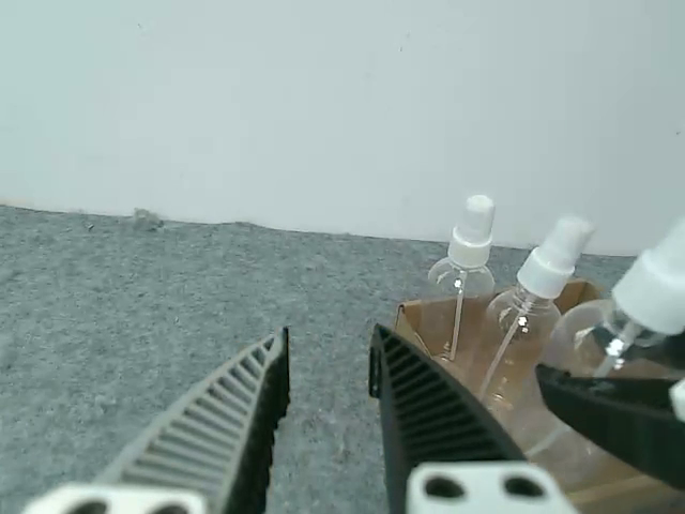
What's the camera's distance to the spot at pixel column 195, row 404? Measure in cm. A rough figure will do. 10
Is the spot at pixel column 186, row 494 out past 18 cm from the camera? Nope
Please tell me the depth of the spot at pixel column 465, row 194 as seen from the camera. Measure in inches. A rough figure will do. 24
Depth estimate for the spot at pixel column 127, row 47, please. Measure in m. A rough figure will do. 0.53
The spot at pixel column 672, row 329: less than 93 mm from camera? Nope
